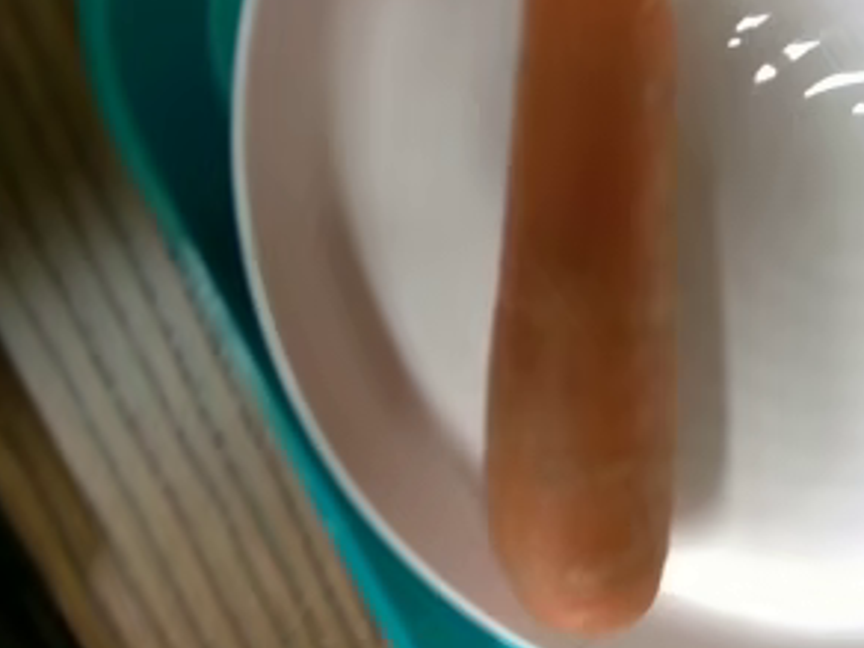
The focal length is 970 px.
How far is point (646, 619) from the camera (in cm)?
17.7
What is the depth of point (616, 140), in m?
0.125
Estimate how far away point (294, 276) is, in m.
0.150
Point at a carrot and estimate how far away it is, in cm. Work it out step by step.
Pixel: (581, 389)
Edge pixels: (504, 257), (673, 257)
Size in pixels = 673 - 504 = 169 px
Real size ~ 2.3 cm
Distance = focal length * real size / size in pixels = 970 * 2.3 / 169 = 13.2 cm
